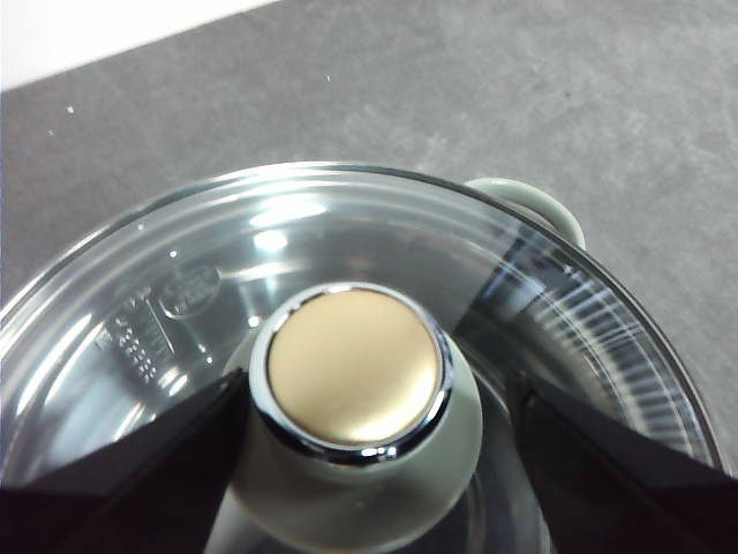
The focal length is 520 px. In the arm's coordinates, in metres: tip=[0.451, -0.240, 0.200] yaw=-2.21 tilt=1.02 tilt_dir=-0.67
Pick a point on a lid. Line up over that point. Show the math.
Lid: pixel (134, 322)
Where the gripper would land: (377, 383)
Offset right in the image ≈ -0.089 m
Offset up in the image ≈ 0.049 m
Image right, in the arm's axes = (cos(yaw), sin(yaw)) = (cos(-2.21), sin(-2.21)) = (-0.597, -0.803)
Image up, in the arm's axes = (-sin(yaw), cos(yaw)) = (0.803, -0.597)
Move = offset right × image right + offset up × image up = -0.089 × (-0.597, -0.803) + 0.049 × (0.803, -0.597) = (0.092, 0.042) m
New position = tip + move = (0.451, -0.240) + (0.092, 0.042) = (0.543, -0.198) m
Length of the move = √(0.092² + 0.042²) = 0.101 m
Lined up already (within 0.02 m)? 0.101 ≥ 0.02, so no
